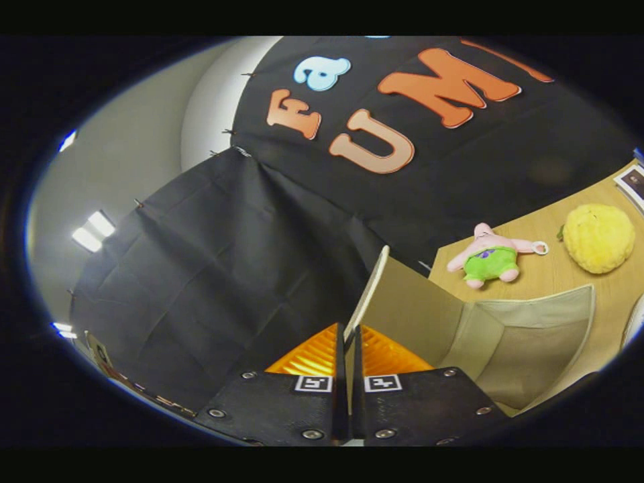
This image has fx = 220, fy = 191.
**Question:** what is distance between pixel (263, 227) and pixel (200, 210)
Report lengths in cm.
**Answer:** Straight line: 29.1 cm.

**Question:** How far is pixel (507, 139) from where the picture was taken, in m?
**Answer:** Its depth is about 0.381 m.

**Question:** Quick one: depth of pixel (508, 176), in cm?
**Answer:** I'd estimate 46.1 cm.

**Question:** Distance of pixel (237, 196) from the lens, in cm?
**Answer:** 92.5 cm from the camera.

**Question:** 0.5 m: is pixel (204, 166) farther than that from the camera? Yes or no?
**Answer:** Yes.

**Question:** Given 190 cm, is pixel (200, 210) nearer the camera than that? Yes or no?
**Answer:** Yes.

